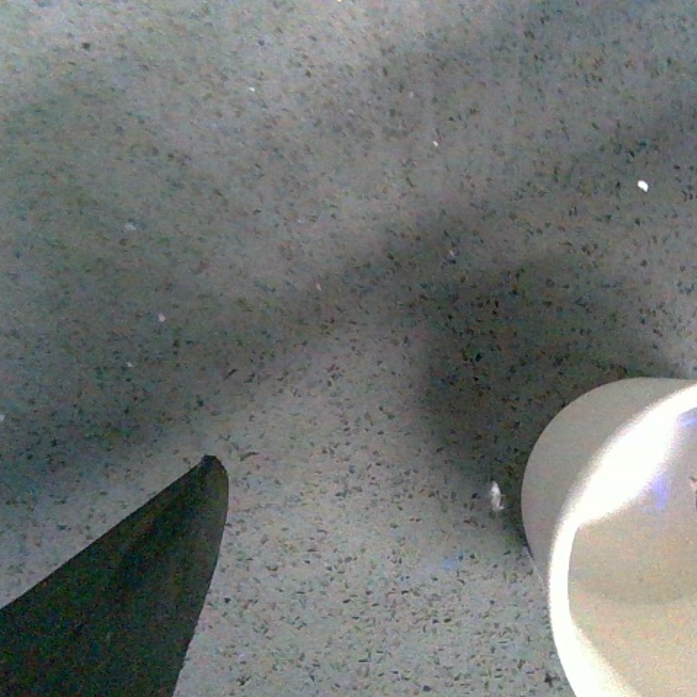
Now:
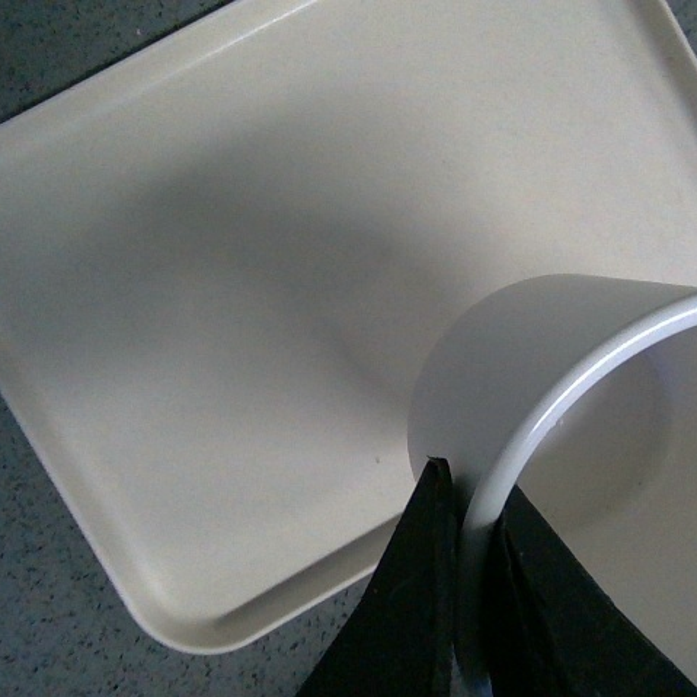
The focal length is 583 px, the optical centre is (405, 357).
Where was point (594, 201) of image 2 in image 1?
out of view
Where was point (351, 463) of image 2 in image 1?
out of view
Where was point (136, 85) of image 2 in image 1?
out of view
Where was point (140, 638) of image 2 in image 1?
out of view
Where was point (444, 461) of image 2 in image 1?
on the gripper
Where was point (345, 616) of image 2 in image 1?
out of view
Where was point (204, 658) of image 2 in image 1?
out of view
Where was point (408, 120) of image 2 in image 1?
out of view
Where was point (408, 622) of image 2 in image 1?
on the gripper
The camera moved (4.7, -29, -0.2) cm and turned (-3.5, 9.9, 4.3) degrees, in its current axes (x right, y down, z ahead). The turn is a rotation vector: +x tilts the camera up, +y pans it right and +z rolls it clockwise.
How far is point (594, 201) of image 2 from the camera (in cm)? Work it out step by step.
In image 1: out of view, so can't triangulate
Estimated depth ≈ 23.3 cm
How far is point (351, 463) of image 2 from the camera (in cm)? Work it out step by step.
In image 1: out of view, so can't triangulate
Estimated depth ≈ 22.1 cm
